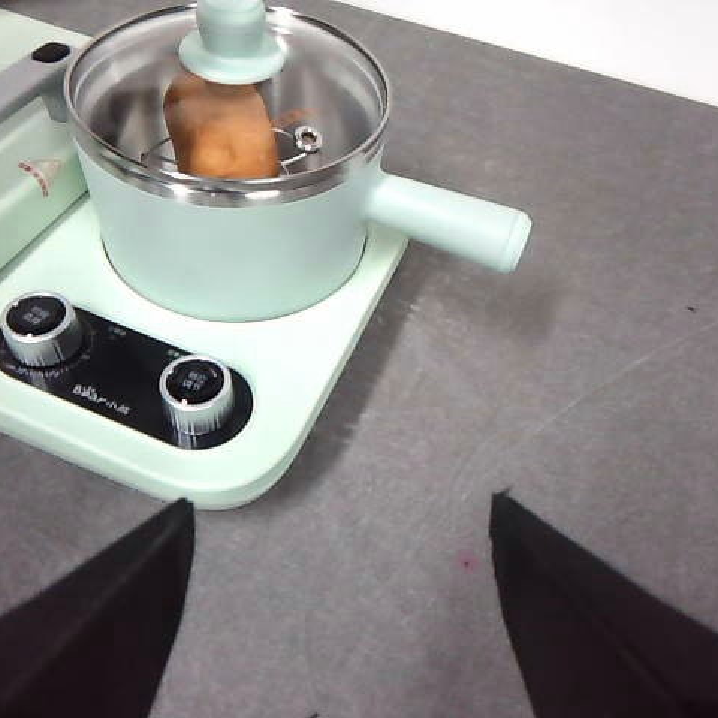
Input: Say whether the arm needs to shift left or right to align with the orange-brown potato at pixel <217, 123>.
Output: Left
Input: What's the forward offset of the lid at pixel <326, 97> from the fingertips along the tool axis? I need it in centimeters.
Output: Roughly 30.2 cm
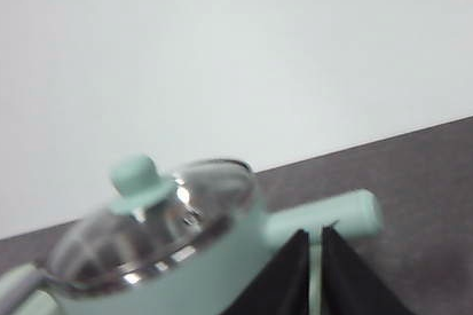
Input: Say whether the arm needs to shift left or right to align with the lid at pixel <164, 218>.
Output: Left
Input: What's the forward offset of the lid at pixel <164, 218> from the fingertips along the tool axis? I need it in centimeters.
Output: Roughly 22.2 cm
